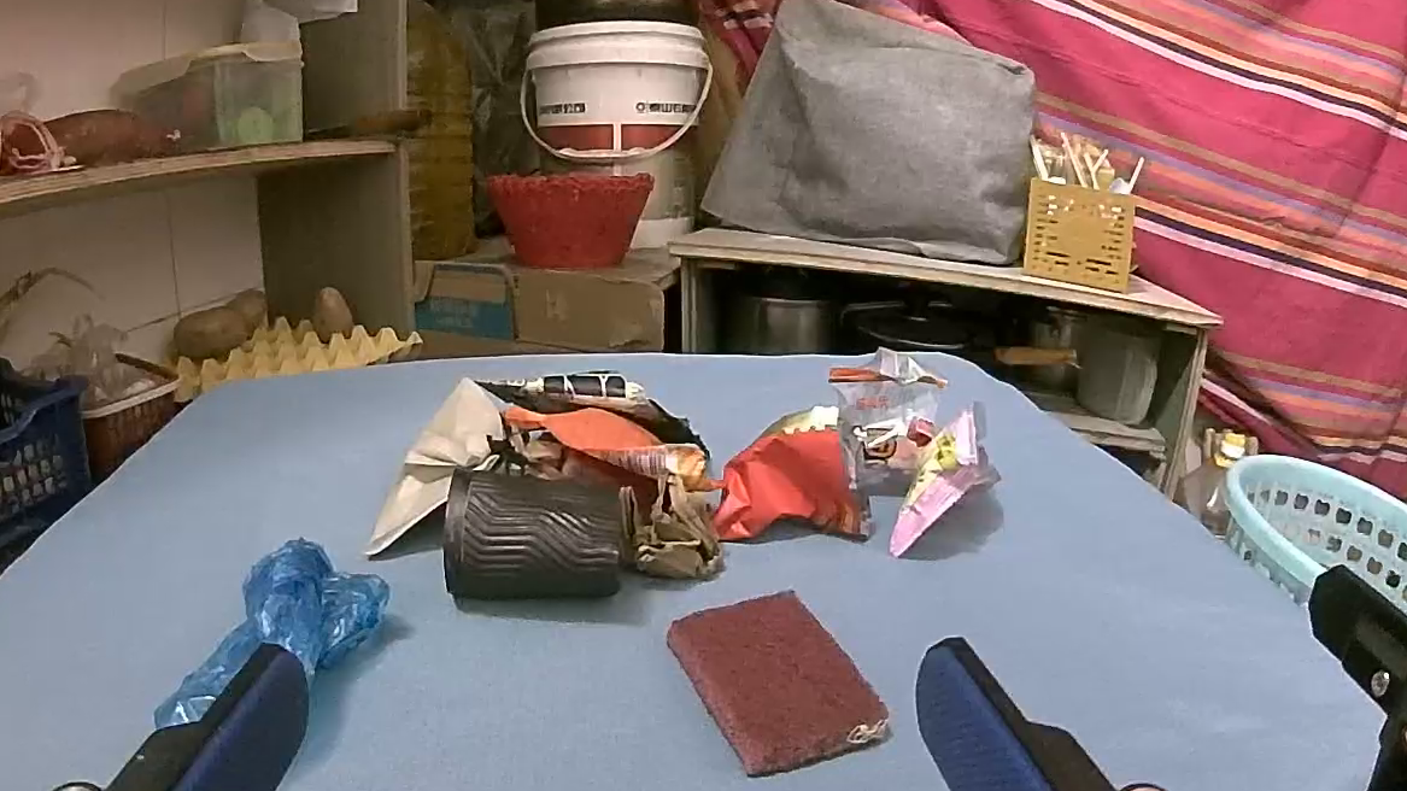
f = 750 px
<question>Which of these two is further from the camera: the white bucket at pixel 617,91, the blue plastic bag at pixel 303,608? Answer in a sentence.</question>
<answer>Between the white bucket at pixel 617,91 and the blue plastic bag at pixel 303,608, the object deeper in the scene is the white bucket.</answer>
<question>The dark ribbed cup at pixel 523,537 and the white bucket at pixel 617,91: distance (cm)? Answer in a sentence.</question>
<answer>The segment joining the dark ribbed cup at pixel 523,537 and the white bucket at pixel 617,91 has a length of 96.4 cm.</answer>
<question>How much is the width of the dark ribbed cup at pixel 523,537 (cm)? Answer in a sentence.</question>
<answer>The breadth of the dark ribbed cup at pixel 523,537 is about 5.0 cm.</answer>
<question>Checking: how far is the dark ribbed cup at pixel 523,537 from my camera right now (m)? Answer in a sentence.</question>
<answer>Seen from the camera, the dark ribbed cup at pixel 523,537 lies at a depth of 0.303 m.</answer>
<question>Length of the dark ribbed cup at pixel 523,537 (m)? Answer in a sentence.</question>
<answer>The object referred to as the dark ribbed cup at pixel 523,537 is roughly 0.073 m long.</answer>
